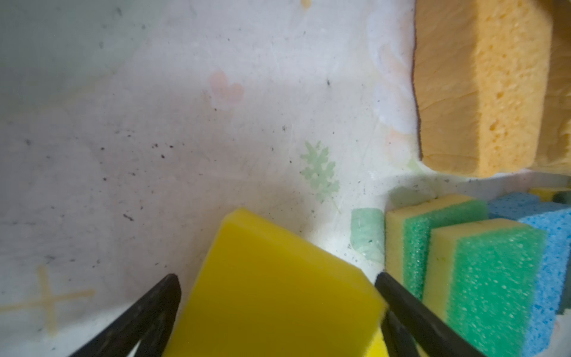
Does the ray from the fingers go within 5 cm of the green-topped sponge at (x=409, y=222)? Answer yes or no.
No

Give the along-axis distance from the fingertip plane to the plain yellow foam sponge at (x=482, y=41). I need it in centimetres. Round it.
5 cm

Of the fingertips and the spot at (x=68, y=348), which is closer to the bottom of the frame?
The spot at (x=68, y=348)

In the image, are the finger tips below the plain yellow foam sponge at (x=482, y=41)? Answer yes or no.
Yes

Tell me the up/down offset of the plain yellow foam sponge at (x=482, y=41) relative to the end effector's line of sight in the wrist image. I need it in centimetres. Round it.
10 cm up

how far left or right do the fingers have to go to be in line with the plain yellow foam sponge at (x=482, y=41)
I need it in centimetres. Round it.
10 cm right

